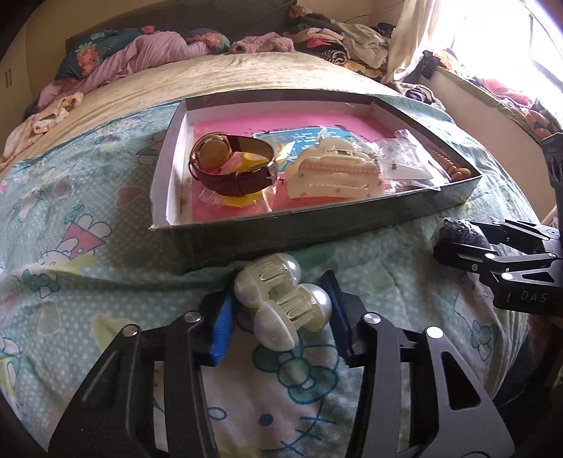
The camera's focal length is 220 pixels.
(1) How far back from the lens is the spot at pixel (403, 199)?
Solution: approximately 123 millimetres
(2) closer one? the spot at pixel (244, 49) / the shallow box at (352, 229)
Solution: the shallow box at (352, 229)
(3) Estimate how far the spot at pixel (336, 93) lies from the spot at pixel (284, 279) in the physical scene.
Solution: approximately 301 millimetres
(4) the pearl hair clips at (282, 303) further than 40 millimetres from cam
Reply YES or NO.
Solution: YES
(5) Taking depth into account, what's the distance between the shallow box at (352, 229) and the pearl hair clips at (282, 303)?
Solution: approximately 69 millimetres
(6) what is distance of the spot at pixel (284, 279) to the camera
Solution: approximately 97 millimetres
